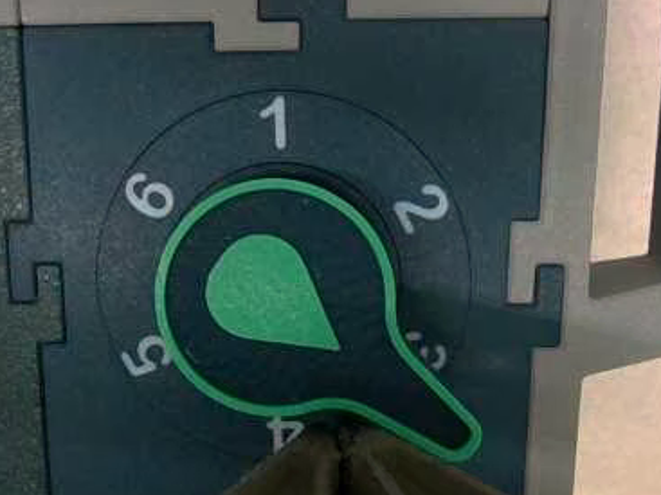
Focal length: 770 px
sensor-to-knob @ (299,314) distance (centimeters) = 13
dist pixel (65,391) to the knob @ (299,314) (centimeters) = 6
pixel (535,274) camera distance (centimeters) = 15
pixel (65,193) distance from viewpoint (centimeters) = 15
depth reading for pixel (65,391) (centimeters) = 15
nearer item, pixel (278,400) vs pixel (613,377) = pixel (278,400)
pixel (476,27) observed depth (centimeters) = 15
depth at pixel (647,288) (centimeters) = 15
